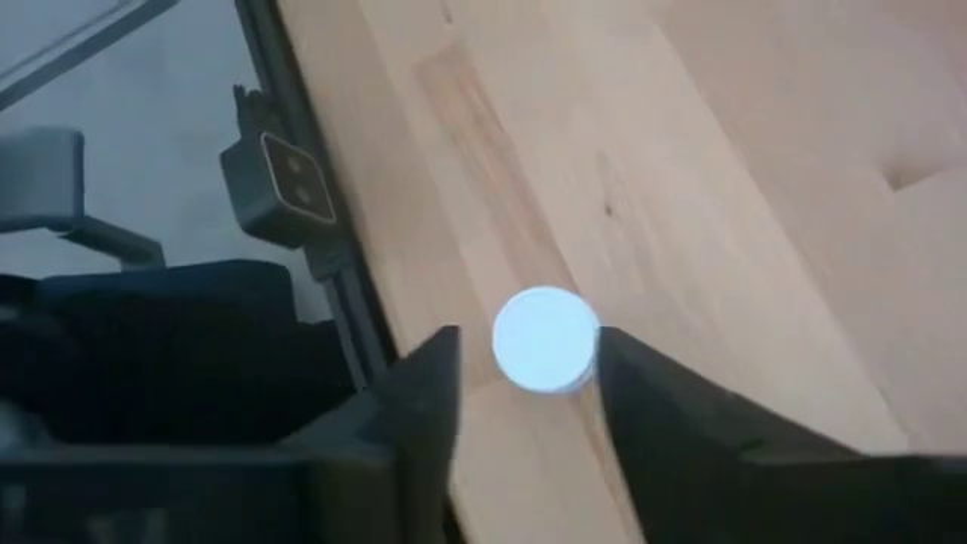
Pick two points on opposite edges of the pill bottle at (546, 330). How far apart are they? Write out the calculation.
True size ≈ 3.5 cm
Edge pixels: (538, 391), (552, 286)
Size in pixels = √((552 − 538)² + (391 − 286)²) = 106 px
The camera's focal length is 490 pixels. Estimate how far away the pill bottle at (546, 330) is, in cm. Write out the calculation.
Depth = focal length × true size ÷ size in pixels = 490 × 3.5 ÷ 106 = 16.2 cm
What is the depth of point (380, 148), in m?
0.27
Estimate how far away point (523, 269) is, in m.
0.23
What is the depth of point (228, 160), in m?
0.22
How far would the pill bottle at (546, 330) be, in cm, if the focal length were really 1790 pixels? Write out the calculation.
Depth = focal length × true size ÷ size in pixels = 1790 × 3.5 ÷ 106 = 59.1 cm
